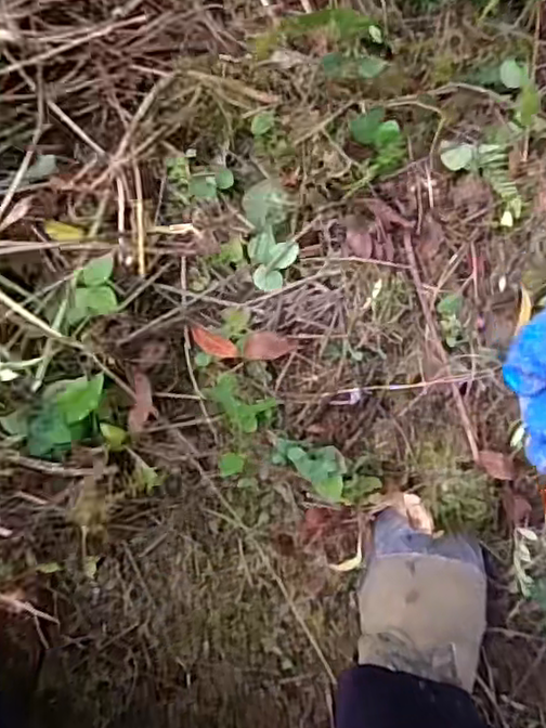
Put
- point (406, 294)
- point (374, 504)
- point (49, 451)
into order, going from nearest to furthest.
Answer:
point (49, 451) → point (406, 294) → point (374, 504)

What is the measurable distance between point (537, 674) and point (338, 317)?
313 millimetres

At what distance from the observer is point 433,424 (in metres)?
0.466

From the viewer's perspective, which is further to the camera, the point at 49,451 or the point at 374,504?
the point at 374,504

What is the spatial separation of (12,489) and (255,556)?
0.187 metres

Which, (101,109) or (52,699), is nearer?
(101,109)

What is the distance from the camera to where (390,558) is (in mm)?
473

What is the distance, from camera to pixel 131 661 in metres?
0.509

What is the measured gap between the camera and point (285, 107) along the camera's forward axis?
412 mm

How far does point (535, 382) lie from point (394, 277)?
17.5cm

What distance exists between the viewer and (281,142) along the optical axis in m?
0.417

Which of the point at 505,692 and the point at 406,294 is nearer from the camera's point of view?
the point at 406,294

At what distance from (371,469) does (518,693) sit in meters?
0.214

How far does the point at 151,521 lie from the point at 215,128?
0.268 m

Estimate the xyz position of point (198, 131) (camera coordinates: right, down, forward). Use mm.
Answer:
(-43, -139, 405)

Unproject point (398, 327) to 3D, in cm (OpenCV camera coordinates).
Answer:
(8.0, -2.4, 42.5)

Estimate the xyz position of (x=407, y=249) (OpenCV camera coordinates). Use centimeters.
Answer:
(8.8, -7.5, 43.4)

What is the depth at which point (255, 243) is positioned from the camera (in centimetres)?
41.5

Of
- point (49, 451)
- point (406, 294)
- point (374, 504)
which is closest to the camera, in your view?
point (49, 451)

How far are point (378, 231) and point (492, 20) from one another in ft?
0.572

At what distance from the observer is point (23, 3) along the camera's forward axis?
38.9cm

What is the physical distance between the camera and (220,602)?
0.508m

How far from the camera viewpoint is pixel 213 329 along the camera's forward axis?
0.427m
